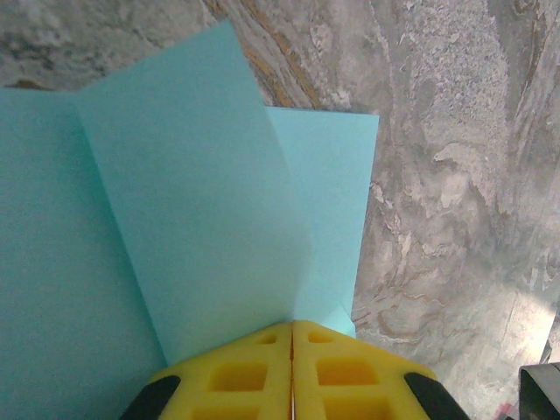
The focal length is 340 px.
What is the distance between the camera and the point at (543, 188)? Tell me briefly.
About 0.245 metres from the camera.

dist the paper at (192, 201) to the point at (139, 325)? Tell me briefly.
Approximately 0.026 metres.

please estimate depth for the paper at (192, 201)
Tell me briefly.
Close to 0.061 metres.

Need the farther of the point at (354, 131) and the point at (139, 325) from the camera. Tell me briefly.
Probably the point at (354, 131).

